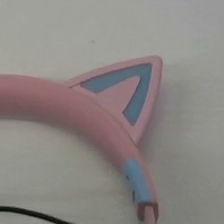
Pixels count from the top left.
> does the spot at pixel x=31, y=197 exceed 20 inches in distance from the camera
No.
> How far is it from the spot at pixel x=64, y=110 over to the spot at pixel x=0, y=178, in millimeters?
52 millimeters.
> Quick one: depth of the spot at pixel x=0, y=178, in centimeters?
23.7 centimeters.
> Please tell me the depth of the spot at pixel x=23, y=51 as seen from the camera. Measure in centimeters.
27.1 centimeters.
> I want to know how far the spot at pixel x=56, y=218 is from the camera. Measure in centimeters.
22.6 centimeters.
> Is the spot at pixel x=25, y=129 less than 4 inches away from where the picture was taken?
No.
